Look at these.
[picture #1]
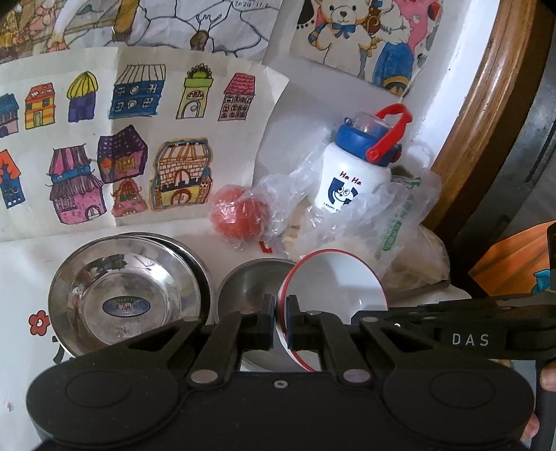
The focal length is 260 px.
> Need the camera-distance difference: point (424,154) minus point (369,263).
191 millimetres.
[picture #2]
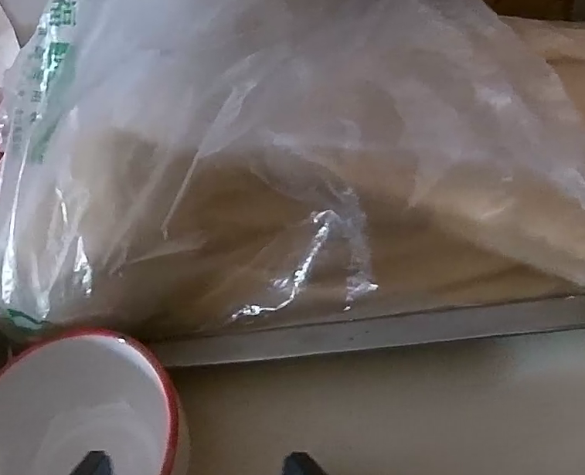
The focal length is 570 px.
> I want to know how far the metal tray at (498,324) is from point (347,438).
59 millimetres.
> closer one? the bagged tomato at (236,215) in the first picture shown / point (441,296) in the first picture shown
The bagged tomato at (236,215) in the first picture shown.
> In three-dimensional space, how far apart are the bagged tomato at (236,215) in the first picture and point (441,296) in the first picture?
350 millimetres.
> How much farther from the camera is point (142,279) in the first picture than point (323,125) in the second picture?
84 millimetres.
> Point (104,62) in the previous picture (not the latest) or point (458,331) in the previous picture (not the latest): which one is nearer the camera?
Point (458,331) in the previous picture (not the latest).
